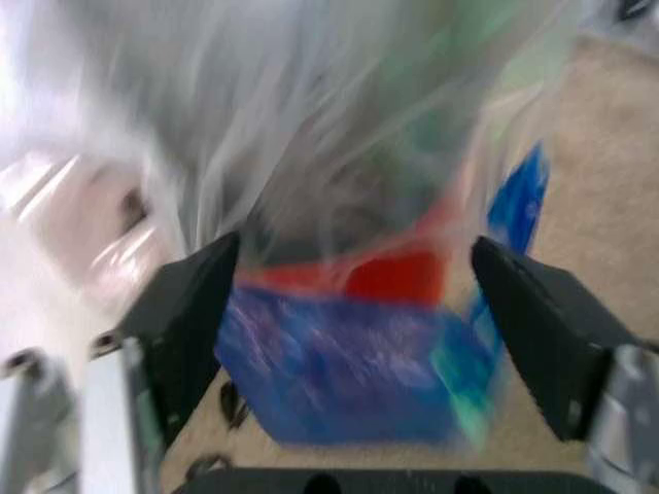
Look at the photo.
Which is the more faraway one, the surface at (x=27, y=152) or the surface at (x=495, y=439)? That would be the surface at (x=495, y=439).
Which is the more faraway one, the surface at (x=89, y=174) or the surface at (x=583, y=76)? That would be the surface at (x=583, y=76).
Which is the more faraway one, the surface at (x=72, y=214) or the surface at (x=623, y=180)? That would be the surface at (x=623, y=180).
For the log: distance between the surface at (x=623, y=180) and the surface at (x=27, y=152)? approx 71.3 cm
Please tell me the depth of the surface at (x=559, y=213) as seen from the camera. The surface at (x=559, y=213) sits about 49.3 cm away.
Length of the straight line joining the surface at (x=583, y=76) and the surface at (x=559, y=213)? Around 28.5 cm, point to point.
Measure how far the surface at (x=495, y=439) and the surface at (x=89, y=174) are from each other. I get 46.0 cm.
